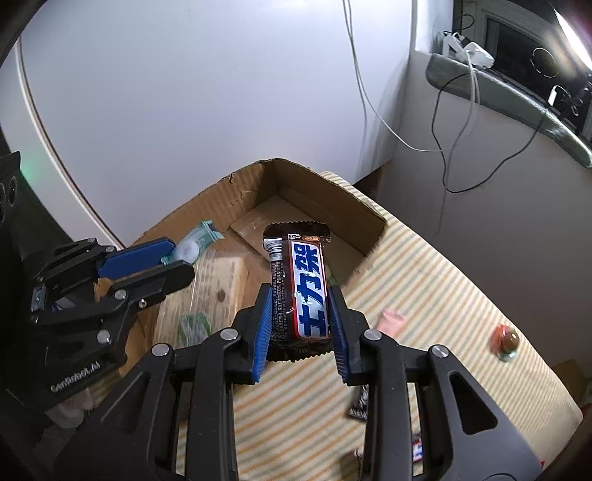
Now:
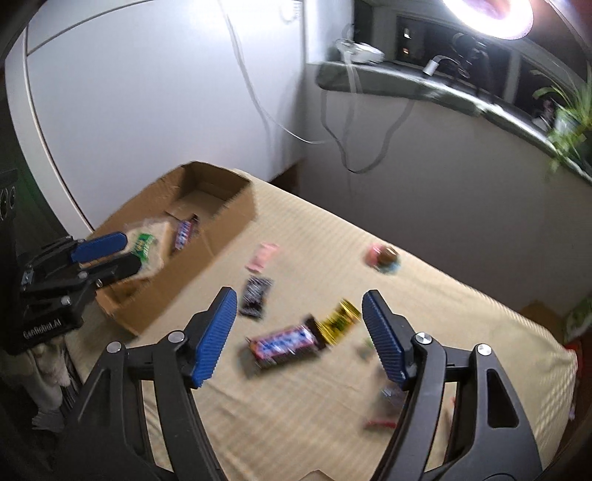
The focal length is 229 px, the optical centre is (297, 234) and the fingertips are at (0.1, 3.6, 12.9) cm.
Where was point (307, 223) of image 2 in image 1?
[435, 283]
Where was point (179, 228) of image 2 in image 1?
[253, 265]
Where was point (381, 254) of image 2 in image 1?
[506, 340]
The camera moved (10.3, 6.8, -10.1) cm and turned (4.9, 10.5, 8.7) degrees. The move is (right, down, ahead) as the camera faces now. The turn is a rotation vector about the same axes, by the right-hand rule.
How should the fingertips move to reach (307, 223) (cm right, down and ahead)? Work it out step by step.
Match in image 1: (435, 283)
Lens distortion: too large to triangulate
Estimated depth ~ 33.1 cm
Right of the camera = (x - centre x) * depth / focal length = (307 - 297) * 33.1 / 229 = 1.4 cm
Down from the camera = (y - centre y) * depth / focal length = (223 - 234) * 33.1 / 229 = -1.6 cm
Offset = (right, down, depth) - fingertips = (1.4, -1.6, 33.1) - (0.1, 3.6, 12.9) = (1.3, -5.2, 20.2) cm
Would closing now pinch that exact spot? no
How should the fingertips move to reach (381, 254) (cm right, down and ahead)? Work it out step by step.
Match in image 1: (506, 340)
Lens distortion: too large to triangulate
Estimated depth ~ 27.7 cm
Right of the camera ~ 10.6 cm
Down from the camera ~ 2.6 cm
Offset = (right, down, depth) - fingertips = (10.6, 2.6, 27.7) - (0.1, 3.6, 12.9) = (10.5, -1.0, 14.8) cm
Would closing now pinch that exact spot? no
